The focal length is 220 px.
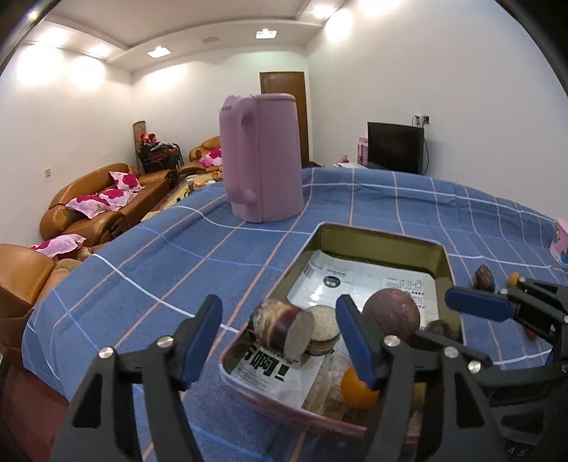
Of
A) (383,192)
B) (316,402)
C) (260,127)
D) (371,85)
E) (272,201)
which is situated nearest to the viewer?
(316,402)

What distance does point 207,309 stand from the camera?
99 millimetres

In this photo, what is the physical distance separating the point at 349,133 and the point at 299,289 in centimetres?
294.1

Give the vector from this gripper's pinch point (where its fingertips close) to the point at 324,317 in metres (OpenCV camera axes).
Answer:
(0.034, 0.019, 0.018)

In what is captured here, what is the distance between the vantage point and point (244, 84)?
327.8cm

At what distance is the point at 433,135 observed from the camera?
3.893 feet

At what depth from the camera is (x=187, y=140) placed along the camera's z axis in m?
3.579

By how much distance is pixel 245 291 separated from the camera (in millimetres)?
220

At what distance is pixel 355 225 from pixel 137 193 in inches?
108.09

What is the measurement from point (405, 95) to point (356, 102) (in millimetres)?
947

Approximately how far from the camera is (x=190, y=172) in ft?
9.892

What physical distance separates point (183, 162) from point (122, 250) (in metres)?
4.210

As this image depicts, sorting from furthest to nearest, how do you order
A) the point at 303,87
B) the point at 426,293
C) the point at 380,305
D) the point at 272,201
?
the point at 303,87 > the point at 272,201 > the point at 426,293 > the point at 380,305

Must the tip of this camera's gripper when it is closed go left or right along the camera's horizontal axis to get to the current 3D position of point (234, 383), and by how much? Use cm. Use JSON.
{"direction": "left", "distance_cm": 2.3}

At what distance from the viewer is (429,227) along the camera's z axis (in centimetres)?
31.2

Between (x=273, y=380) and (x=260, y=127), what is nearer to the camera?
(x=273, y=380)

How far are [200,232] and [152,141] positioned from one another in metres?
3.966

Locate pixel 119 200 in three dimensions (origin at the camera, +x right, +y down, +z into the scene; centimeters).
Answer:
(-166.6, -44.2, 180.5)

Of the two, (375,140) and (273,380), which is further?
(375,140)

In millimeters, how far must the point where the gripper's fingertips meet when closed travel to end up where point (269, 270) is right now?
119

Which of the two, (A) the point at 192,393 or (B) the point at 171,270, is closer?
(A) the point at 192,393

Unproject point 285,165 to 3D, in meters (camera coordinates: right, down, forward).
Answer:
(0.013, -0.128, 0.341)

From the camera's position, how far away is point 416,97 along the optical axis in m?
1.212

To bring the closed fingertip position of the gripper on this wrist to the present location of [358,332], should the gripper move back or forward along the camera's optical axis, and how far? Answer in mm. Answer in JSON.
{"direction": "back", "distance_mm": 51}

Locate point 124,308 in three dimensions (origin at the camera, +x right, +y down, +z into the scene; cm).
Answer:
(-16.7, 7.1, 18.6)

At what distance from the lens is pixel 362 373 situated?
67 millimetres

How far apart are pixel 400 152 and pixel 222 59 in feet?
12.212
